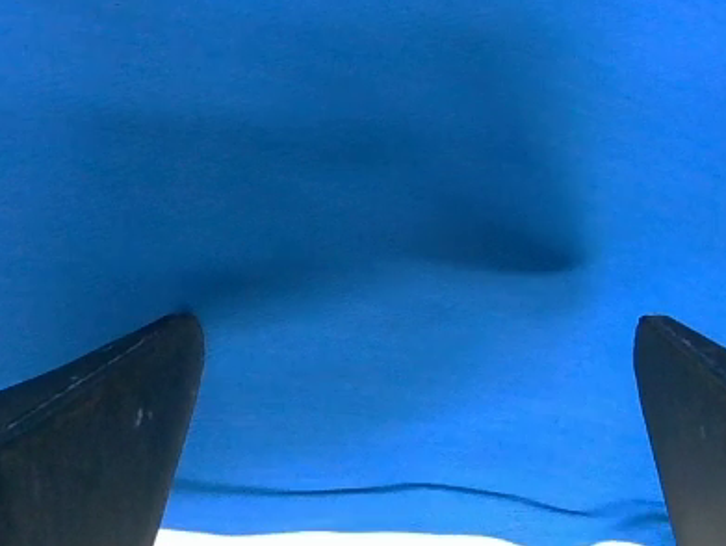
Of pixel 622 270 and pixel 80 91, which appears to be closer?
pixel 80 91

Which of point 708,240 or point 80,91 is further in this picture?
point 708,240

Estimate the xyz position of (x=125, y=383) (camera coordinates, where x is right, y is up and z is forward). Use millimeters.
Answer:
(-38, -18, 121)

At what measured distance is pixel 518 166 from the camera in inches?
5.99

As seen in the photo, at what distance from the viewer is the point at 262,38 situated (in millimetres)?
129

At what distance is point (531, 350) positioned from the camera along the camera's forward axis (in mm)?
185

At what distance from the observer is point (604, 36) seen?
0.455 ft

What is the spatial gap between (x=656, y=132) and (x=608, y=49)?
2.5 centimetres

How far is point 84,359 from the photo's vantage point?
0.394ft

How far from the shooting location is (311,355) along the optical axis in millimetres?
172

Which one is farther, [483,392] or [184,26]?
[483,392]

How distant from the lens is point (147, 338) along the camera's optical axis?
132mm

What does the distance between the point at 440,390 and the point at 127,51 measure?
0.110 m

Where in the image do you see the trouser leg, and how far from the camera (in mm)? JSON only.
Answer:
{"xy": [439, 75], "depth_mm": 138}

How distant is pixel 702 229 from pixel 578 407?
0.062 metres

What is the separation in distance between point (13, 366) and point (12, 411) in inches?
2.59

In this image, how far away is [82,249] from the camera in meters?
0.146

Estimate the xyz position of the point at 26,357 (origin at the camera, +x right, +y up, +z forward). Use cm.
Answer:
(-6.9, -1.7, 15.8)
